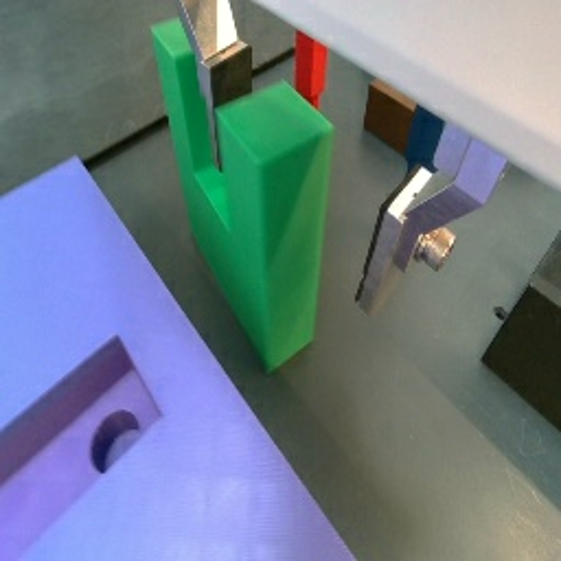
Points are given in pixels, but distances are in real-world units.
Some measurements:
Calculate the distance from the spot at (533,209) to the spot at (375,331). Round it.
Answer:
about 15 centimetres
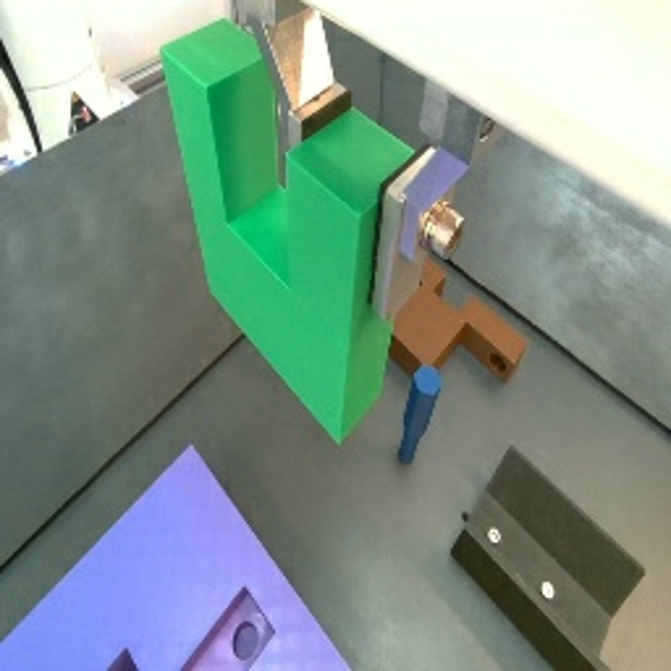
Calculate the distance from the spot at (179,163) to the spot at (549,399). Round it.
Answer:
about 43 centimetres
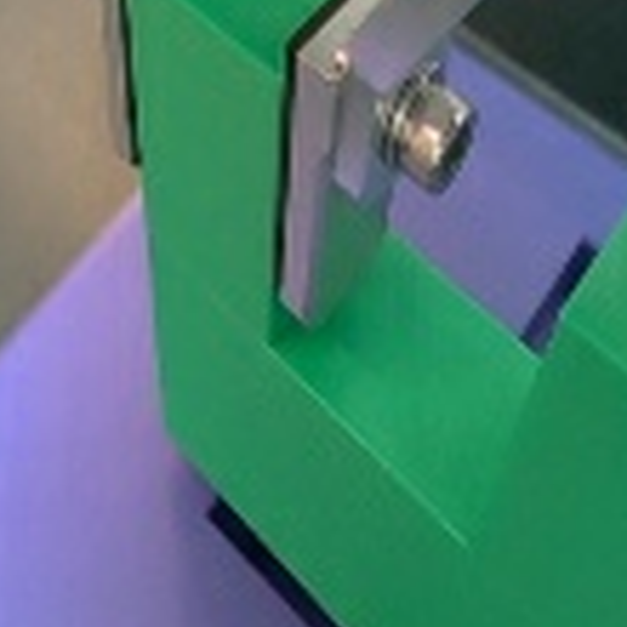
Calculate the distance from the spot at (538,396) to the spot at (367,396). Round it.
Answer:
about 4 centimetres
